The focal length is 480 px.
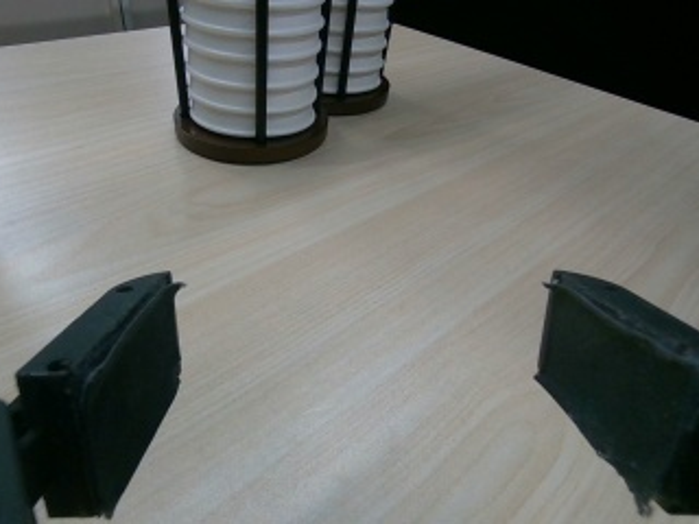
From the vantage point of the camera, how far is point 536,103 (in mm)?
433

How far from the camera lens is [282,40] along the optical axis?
265 mm

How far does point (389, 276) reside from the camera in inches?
9.09

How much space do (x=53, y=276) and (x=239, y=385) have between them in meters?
0.10

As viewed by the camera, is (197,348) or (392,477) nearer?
(392,477)

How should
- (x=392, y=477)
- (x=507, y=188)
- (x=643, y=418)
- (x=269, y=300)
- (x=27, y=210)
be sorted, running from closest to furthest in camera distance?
1. (x=643, y=418)
2. (x=392, y=477)
3. (x=269, y=300)
4. (x=27, y=210)
5. (x=507, y=188)

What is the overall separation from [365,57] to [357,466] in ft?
0.99

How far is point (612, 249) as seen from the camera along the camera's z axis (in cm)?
26.9

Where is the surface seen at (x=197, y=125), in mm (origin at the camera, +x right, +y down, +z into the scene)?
(-99, -89, 303)

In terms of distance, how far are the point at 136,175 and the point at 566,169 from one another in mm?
286

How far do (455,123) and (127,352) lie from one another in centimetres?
35.4

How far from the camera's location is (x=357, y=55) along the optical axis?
0.35 m

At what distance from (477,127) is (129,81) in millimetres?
289

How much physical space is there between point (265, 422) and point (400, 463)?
4.8cm

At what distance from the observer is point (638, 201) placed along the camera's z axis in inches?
12.31

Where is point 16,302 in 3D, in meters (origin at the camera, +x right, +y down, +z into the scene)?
(-0.141, 0.017, 0.191)

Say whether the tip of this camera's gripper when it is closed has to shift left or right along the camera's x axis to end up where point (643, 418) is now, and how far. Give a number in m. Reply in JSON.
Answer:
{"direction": "right", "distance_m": 0.042}

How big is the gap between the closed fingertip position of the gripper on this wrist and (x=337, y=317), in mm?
94

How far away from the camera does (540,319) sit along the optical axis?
0.22 metres

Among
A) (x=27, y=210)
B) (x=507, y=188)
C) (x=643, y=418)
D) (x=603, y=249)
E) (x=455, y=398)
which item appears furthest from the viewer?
(x=507, y=188)

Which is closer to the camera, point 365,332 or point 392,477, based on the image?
point 392,477

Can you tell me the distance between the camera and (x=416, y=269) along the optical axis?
9.33 inches

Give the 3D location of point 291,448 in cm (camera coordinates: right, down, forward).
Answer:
(-2.0, 6.3, 15.7)

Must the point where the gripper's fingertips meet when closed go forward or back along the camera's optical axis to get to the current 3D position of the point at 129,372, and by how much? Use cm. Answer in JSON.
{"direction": "back", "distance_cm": 4.0}

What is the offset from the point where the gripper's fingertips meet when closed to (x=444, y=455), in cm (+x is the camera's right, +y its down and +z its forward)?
(2.9, 5.8, 4.9)

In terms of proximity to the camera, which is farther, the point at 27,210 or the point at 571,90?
the point at 571,90

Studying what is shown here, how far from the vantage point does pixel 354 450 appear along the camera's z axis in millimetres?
160
